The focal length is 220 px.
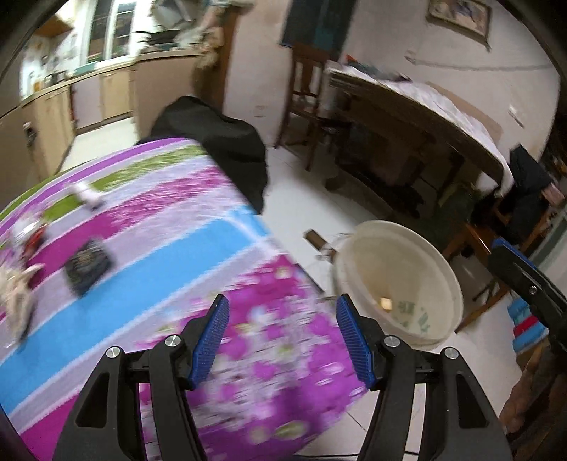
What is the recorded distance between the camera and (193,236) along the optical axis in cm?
23.7

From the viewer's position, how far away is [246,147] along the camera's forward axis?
1140 millimetres

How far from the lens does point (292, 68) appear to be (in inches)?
48.99

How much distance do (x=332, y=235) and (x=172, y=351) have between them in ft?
3.42

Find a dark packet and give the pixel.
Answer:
(89, 266)

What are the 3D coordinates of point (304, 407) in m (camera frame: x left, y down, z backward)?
(-0.018, 0.136, -0.141)

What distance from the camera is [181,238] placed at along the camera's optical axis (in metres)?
0.23

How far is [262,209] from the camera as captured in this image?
1103 millimetres

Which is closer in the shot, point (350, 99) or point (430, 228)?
point (350, 99)

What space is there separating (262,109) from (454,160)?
1.53 meters

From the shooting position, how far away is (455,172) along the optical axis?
4.022 feet

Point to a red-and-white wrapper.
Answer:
(28, 233)

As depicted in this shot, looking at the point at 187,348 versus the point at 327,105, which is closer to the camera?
the point at 187,348

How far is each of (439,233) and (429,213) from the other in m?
0.25

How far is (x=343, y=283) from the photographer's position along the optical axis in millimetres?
276

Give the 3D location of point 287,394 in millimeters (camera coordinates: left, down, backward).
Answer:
(-4, 125, -147)

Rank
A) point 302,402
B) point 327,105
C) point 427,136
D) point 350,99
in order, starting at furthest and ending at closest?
point 327,105 → point 350,99 → point 427,136 → point 302,402

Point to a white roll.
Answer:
[87,193]

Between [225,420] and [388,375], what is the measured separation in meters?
0.14

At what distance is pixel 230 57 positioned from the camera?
96.4 centimetres
